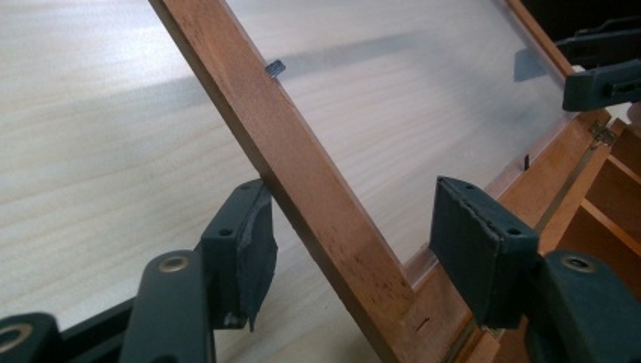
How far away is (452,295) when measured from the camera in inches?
3.66

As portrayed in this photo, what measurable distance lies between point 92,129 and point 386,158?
0.158 meters

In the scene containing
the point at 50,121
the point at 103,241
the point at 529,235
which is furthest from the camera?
the point at 50,121

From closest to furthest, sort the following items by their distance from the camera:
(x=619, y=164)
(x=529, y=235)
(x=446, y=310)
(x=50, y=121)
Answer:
(x=529, y=235)
(x=446, y=310)
(x=50, y=121)
(x=619, y=164)

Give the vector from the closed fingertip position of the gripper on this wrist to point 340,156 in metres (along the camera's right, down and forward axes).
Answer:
(0.002, -0.022, 0.080)

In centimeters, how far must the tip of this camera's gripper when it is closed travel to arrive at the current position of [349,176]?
7.4

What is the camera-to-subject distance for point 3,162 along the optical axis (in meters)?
0.131

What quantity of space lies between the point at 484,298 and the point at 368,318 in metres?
0.028

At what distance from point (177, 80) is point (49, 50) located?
63 mm

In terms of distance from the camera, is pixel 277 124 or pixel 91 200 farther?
pixel 91 200

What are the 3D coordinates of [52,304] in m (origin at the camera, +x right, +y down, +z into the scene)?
(-0.091, 0.042, 0.110)

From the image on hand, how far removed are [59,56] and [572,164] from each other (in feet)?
0.916

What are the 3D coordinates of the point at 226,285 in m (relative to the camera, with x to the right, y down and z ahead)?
(-0.020, 0.022, 0.070)

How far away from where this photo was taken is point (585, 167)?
0.174 metres

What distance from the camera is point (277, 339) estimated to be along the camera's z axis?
0.417ft

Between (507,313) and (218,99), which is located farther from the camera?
(218,99)

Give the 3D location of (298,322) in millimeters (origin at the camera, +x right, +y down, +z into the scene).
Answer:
(-9, 57, 133)

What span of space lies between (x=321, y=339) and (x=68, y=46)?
0.199m

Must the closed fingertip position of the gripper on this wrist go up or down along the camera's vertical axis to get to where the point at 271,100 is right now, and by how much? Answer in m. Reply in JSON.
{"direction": "up", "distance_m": 0.033}

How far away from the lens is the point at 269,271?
3.69 inches

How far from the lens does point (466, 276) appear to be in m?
0.081

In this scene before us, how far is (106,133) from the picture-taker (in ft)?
0.504

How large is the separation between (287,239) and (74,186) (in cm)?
9.2

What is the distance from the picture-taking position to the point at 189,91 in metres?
0.186

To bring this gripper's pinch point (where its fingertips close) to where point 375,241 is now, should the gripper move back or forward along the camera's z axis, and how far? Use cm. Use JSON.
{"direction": "back", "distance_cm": 1.8}

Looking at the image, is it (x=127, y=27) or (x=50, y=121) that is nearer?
(x=50, y=121)

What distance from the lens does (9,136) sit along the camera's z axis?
0.138 meters
